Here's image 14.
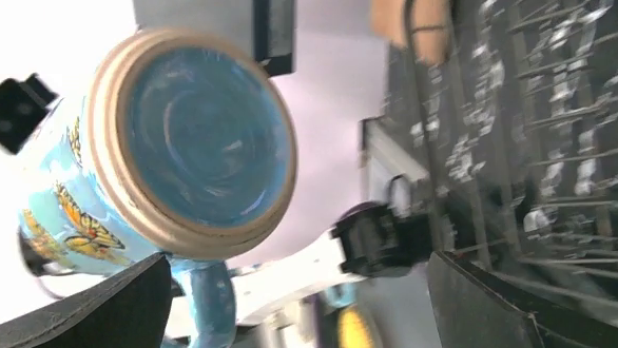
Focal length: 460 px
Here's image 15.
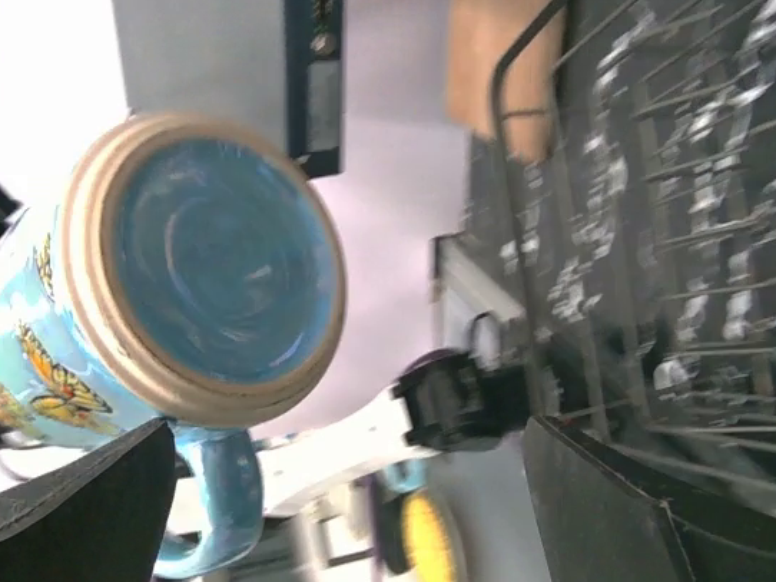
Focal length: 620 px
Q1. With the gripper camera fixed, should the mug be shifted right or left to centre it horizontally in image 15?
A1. right

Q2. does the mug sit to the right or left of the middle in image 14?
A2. left

